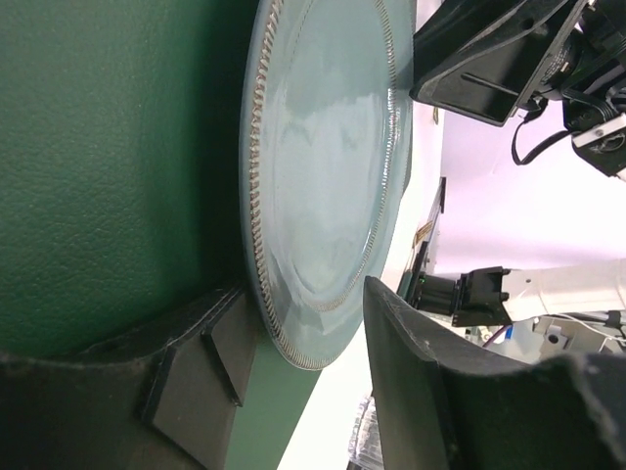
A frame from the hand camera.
In 3D, how far are the fingertips from the plate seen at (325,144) (cm)?
7.6 cm
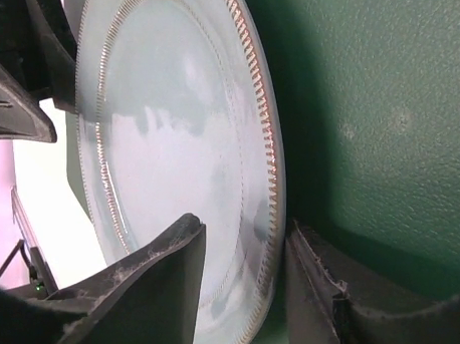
In 3D, how far are the fingertips from the plate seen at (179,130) (cm)?
7.1 cm
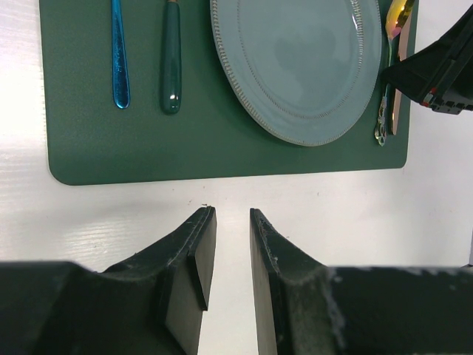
In 3D, how far are the fingertips from the placemat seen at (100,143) (cm)?
11.9 cm
